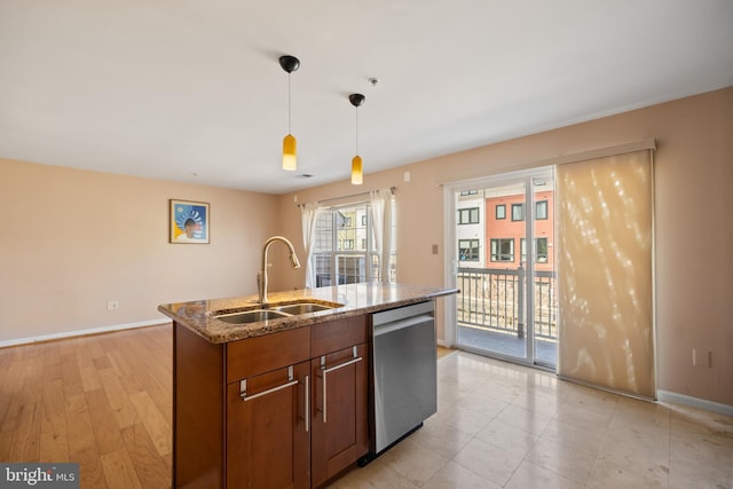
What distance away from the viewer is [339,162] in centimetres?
415

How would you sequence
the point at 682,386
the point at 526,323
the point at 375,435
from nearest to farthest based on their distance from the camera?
the point at 375,435
the point at 682,386
the point at 526,323

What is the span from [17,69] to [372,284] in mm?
2803

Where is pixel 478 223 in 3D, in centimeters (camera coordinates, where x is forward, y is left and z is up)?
(365, -129, 24)

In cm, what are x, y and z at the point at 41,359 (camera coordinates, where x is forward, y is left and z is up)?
(351, 361, -127)

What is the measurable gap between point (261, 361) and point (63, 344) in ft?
14.6

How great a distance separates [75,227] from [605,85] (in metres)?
6.14

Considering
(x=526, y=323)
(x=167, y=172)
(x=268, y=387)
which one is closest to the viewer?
(x=268, y=387)

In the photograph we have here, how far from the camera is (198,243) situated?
544 cm

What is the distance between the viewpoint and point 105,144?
341cm

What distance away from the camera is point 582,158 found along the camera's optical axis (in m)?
2.81

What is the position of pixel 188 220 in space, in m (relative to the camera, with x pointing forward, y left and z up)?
(5.30, 2.99, 0.40)

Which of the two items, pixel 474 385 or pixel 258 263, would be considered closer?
pixel 474 385

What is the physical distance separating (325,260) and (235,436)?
14.8 ft

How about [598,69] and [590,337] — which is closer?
[598,69]

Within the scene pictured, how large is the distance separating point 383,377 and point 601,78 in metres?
2.44

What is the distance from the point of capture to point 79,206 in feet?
14.3

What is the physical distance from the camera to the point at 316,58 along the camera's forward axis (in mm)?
1918

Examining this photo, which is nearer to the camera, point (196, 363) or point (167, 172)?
point (196, 363)

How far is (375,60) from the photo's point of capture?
1937mm

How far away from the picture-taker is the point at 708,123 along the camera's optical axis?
2.34m

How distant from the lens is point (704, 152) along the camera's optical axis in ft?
7.68

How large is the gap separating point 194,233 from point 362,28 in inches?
190
